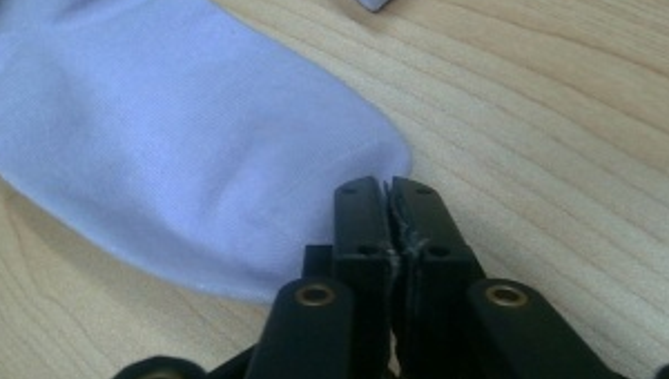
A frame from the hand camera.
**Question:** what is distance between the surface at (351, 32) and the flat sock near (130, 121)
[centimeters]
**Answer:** ~6.9 cm

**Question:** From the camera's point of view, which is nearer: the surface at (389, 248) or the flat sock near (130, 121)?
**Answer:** I'd say the surface at (389, 248).

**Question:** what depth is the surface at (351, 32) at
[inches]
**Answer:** About 5.7 in.

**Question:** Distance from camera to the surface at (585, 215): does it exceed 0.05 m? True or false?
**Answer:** true

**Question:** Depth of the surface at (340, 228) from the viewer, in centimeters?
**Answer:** The depth is 8.4 cm.

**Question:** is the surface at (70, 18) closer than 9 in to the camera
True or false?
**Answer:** true

